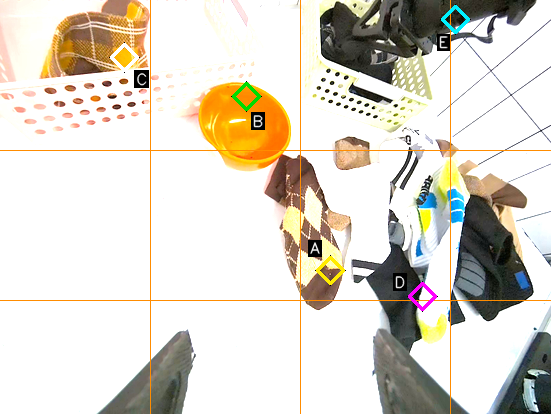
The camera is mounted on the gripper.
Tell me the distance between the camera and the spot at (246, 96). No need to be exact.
about 30 centimeters
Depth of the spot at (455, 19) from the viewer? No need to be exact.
about 28 centimeters
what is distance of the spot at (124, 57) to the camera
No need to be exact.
about 26 centimeters
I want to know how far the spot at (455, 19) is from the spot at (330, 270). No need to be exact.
about 32 centimeters
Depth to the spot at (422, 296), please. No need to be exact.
about 29 centimeters
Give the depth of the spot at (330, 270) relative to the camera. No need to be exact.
about 29 centimeters
